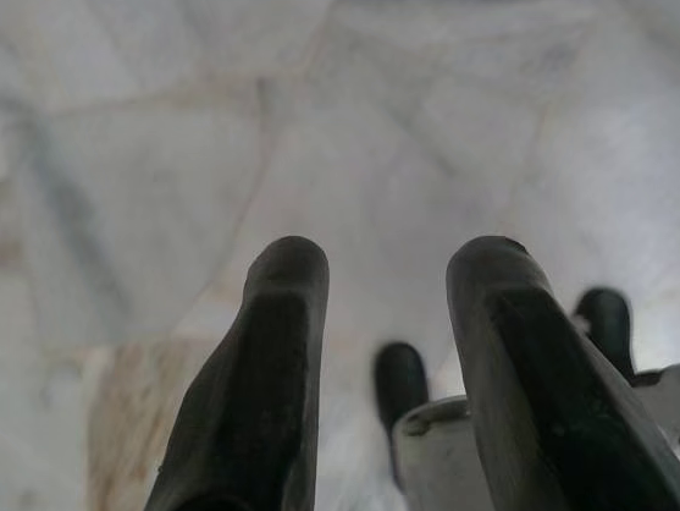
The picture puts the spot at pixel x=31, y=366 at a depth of 636 mm.
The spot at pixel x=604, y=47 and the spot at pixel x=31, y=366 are 835 mm apart.
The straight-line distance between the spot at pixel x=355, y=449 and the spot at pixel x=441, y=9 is 567 mm.
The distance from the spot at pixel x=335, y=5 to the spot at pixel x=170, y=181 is 308 mm.
